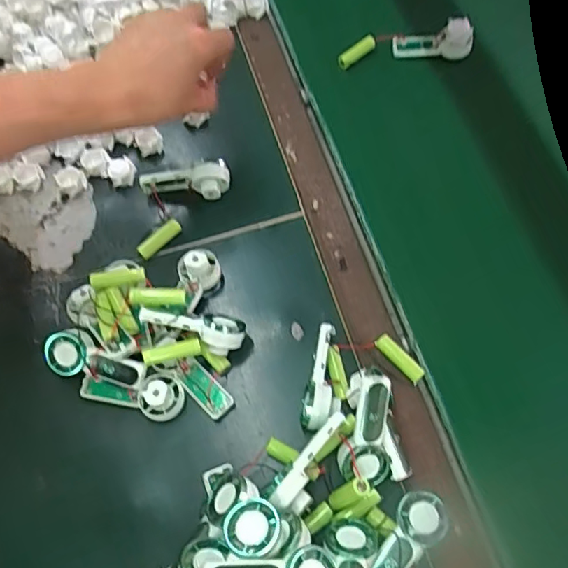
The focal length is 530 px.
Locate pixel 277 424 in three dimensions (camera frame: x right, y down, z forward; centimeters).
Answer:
(-0.6, 12.7, 47.9)

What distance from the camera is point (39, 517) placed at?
1.664 feet

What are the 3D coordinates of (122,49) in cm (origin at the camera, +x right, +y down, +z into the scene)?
(-13.2, -19.2, 43.5)

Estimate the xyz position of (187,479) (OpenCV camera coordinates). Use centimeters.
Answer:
(-8.4, 17.0, 46.4)

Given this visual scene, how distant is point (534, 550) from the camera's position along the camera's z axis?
0.753 metres

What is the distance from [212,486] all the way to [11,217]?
1.221 feet

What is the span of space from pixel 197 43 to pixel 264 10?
300 millimetres

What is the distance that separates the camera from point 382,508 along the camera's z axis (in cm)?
43.9

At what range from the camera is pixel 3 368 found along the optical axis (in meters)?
0.530

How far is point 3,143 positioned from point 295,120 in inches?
13.80

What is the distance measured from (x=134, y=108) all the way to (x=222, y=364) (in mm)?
232

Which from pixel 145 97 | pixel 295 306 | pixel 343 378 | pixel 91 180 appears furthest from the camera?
pixel 91 180

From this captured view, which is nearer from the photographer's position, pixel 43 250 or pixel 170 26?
pixel 170 26

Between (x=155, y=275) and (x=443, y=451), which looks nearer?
(x=443, y=451)

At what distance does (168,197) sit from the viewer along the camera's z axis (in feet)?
1.913

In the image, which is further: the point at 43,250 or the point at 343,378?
the point at 43,250

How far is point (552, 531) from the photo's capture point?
74.1cm

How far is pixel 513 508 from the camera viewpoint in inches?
30.61

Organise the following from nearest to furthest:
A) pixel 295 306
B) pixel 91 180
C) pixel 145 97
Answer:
pixel 145 97 → pixel 295 306 → pixel 91 180

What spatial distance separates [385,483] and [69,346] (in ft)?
0.989

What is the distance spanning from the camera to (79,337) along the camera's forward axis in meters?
0.484

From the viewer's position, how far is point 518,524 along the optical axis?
2.546 feet

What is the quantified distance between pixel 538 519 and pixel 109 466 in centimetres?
60.7
